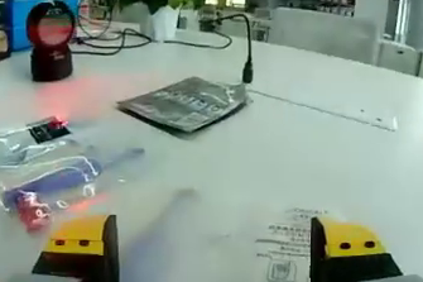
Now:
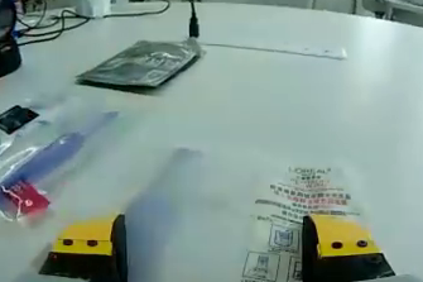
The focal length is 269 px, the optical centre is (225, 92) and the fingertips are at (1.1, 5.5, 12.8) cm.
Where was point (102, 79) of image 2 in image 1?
[142, 111]
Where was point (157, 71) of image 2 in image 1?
[197, 114]
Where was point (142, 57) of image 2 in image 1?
[187, 96]
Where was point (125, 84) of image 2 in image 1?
[161, 122]
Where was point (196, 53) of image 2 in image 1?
[242, 101]
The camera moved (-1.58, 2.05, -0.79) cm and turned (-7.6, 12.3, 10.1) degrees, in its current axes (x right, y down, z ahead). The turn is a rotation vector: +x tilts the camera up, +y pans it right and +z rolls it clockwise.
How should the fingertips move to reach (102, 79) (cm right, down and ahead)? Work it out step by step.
Match in image 1: (142, 111)
Lens distortion: too large to triangulate
Depth by eye ≈ 27.9 cm
Right of the camera ≈ -13.7 cm
Down from the camera ≈ -1.5 cm
Offset = (right, down, depth) − fingertips = (-13.7, -1.5, 27.9) − (1.1, 5.5, 12.8) = (-14.8, -7.0, 15.1) cm
Between the fingers? no
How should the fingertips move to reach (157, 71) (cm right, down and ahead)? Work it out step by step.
Match in image 1: (197, 114)
Lens distortion: too large to triangulate
Depth by eye ≈ 29.3 cm
Right of the camera ≈ -7.6 cm
Down from the camera ≈ -2.4 cm
Offset = (right, down, depth) − fingertips = (-7.6, -2.4, 29.3) − (1.1, 5.5, 12.8) = (-8.7, -7.9, 16.5) cm
Between the fingers? no
